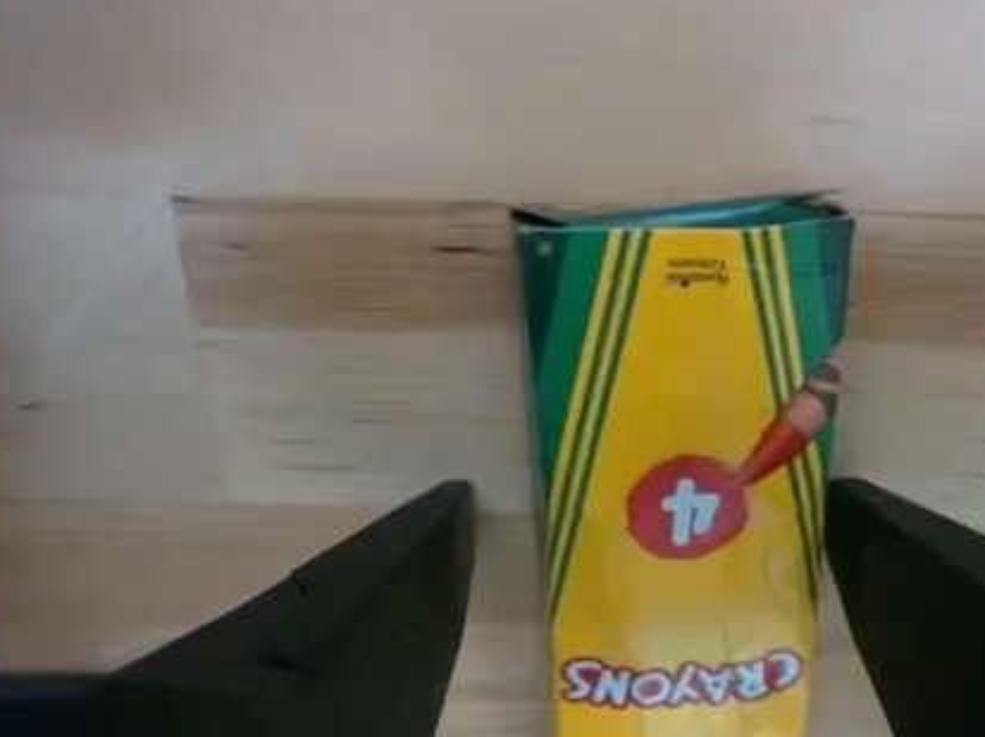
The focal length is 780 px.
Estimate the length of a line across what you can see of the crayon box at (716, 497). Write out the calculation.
Physical span: about 3.5 cm
Edges: (539, 508), (822, 492)
Span in pixels = sqrt((822 - 539)^2 + (508 - 492)^2) = 283 px
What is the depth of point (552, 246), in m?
0.083
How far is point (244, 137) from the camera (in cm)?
9.0
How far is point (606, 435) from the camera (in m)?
0.090
